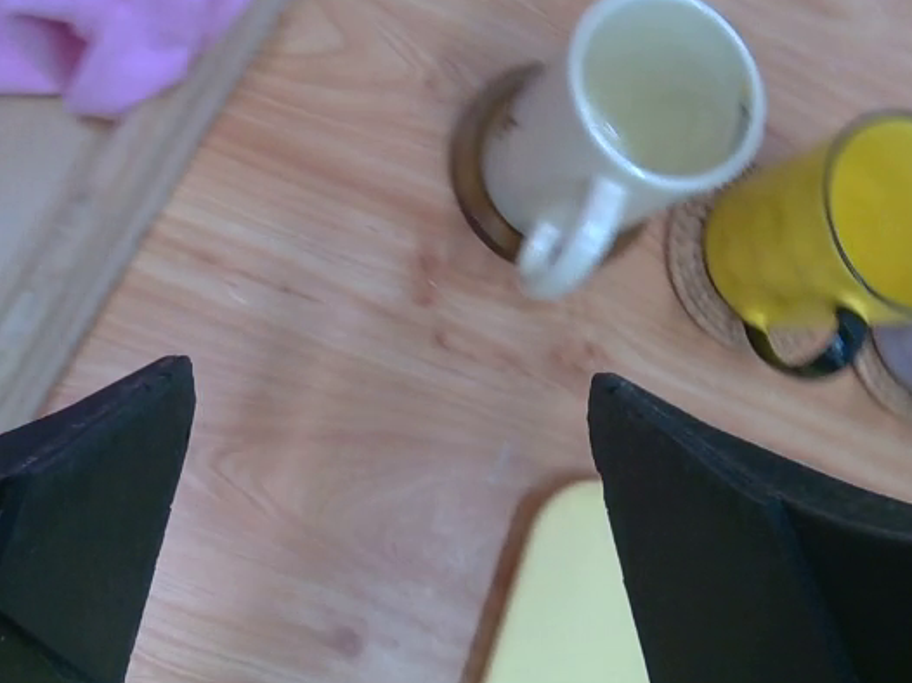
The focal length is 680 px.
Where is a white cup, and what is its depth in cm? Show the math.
Pixel: (645, 118)
Endpoints: (496, 205), (739, 38)
Apparent size = √((739 - 496)² + (205 - 38)²) = 295 px
Physical size ≈ 11.9 cm
Depth = focal length × physical size / apparent size = 680 × 11.9 / 295 = 27.4 cm
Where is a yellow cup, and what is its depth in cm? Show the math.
Pixel: (822, 240)
Endpoints: (800, 156), (886, 323)
Apparent size = √((886 - 800)² + (323 - 156)²) = 188 px
Physical size ≈ 7.9 cm
Depth = focal length × physical size / apparent size = 680 × 7.9 / 188 = 28.6 cm
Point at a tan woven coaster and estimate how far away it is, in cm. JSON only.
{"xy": [904, 401], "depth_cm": 36.8}
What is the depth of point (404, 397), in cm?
31.6
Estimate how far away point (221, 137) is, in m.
0.316
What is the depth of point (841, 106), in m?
0.396
